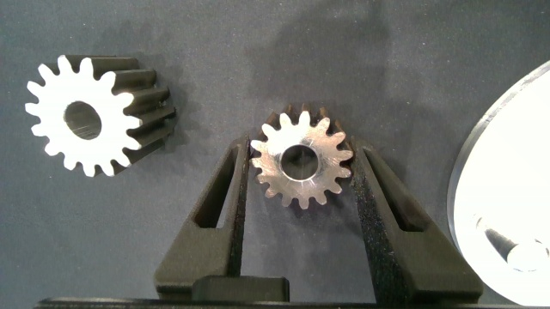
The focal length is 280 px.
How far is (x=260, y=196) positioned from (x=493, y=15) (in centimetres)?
12.9

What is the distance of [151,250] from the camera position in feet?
0.558

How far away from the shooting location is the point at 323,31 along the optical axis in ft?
0.393

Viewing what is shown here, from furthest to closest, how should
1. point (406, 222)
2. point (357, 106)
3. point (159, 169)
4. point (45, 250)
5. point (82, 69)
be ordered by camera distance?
1. point (45, 250)
2. point (159, 169)
3. point (357, 106)
4. point (82, 69)
5. point (406, 222)

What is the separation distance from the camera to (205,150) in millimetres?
145

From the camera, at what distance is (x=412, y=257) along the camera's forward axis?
0.070 m

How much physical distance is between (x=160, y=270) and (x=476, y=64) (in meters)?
0.141

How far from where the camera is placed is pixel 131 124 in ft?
0.365

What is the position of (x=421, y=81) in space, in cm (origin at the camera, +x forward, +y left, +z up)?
(12.2, -6.5, 3.2)

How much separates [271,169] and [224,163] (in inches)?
0.89

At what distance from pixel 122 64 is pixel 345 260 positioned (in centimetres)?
15.0

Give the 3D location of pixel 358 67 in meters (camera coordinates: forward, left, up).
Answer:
(0.123, -0.037, 0.039)

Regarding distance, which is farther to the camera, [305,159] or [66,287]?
[66,287]

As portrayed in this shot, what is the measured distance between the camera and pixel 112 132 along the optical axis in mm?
114

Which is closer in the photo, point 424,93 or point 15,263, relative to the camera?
point 424,93

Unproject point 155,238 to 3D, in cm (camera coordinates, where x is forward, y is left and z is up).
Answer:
(16.7, 7.1, -5.0)

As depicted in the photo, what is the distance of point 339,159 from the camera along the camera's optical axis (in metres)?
0.115

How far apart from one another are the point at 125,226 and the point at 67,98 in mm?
87

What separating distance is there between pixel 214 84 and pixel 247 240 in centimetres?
8.8

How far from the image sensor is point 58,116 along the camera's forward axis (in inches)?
4.49

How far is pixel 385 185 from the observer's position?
9.8 cm

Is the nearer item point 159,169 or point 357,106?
point 357,106

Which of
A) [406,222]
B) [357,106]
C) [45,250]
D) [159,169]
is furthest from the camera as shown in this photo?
[45,250]
